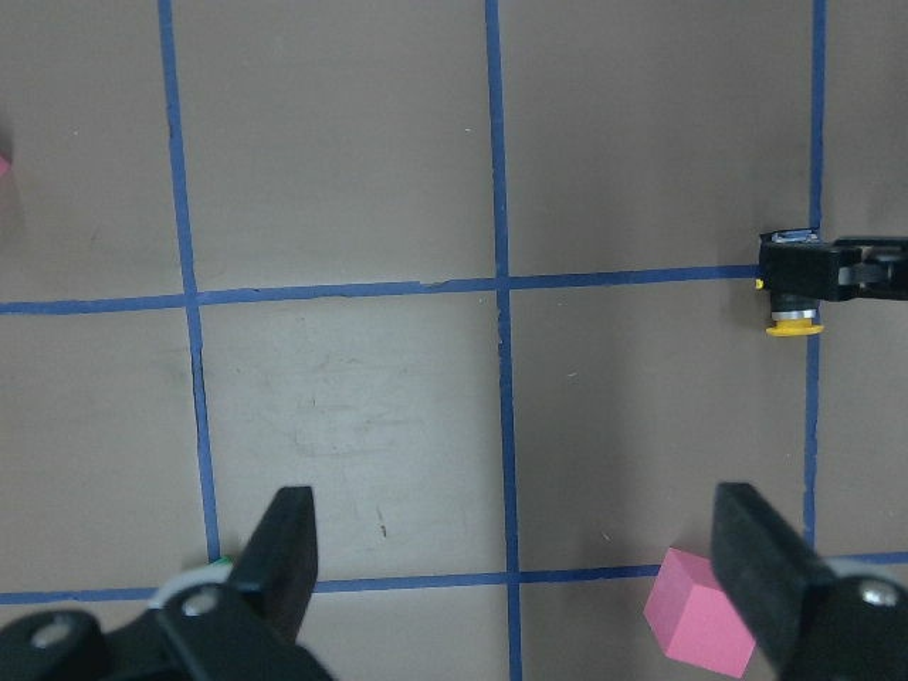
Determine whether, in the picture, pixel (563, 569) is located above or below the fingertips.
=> In the picture, pixel (563, 569) is below the fingertips.
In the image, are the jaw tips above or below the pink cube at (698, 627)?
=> The jaw tips appear above the pink cube at (698, 627) in the image.
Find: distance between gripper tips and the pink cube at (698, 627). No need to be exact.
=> It's 387 mm.
